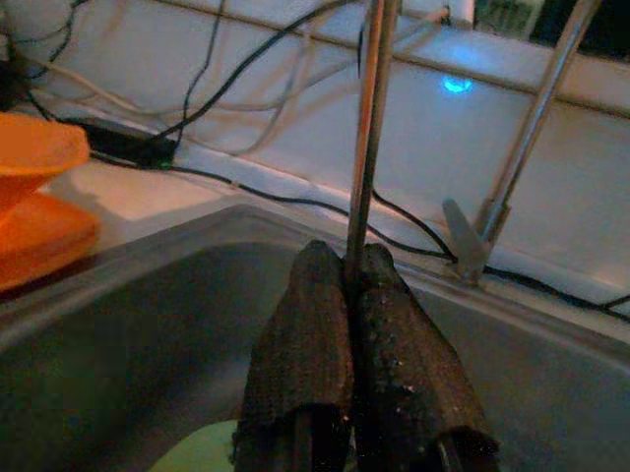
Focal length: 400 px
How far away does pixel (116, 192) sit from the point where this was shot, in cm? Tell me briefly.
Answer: The camera sees pixel (116, 192) at a depth of 41.5 centimetres.
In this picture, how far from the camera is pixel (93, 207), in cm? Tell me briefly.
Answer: Looking through the camera, pixel (93, 207) is about 36.5 centimetres away.
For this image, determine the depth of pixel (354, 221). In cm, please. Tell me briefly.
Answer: From where the picture was taken, pixel (354, 221) is about 7.9 centimetres away.
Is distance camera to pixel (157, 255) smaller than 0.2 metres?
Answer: no
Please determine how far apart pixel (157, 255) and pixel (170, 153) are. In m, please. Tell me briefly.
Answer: The vector from pixel (157, 255) to pixel (170, 153) has a length of 0.258 metres.
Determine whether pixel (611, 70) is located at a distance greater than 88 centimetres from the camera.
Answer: no
